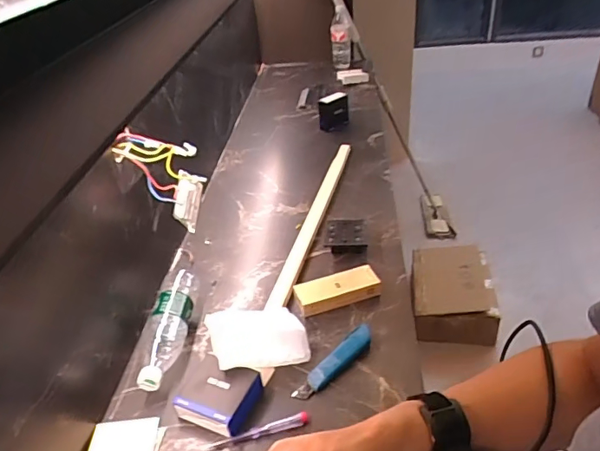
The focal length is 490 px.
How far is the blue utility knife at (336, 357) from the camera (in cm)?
73.6
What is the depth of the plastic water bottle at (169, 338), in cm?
81.0
